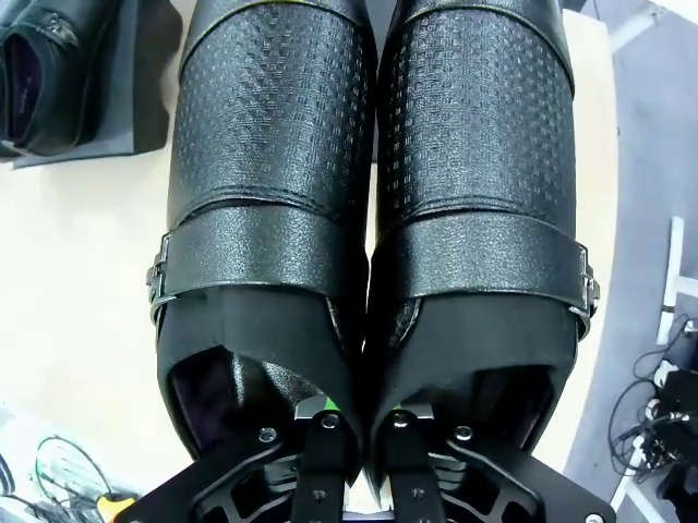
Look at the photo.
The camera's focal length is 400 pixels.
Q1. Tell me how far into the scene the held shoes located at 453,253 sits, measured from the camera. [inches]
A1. 4.0 in

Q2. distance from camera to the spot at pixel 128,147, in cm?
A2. 32.8 cm

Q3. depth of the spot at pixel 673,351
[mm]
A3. 1119 mm

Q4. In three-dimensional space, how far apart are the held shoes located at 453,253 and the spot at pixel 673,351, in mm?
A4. 1601 mm

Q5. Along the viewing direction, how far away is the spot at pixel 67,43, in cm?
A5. 23.8 cm

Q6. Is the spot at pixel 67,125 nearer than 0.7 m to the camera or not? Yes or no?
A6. yes

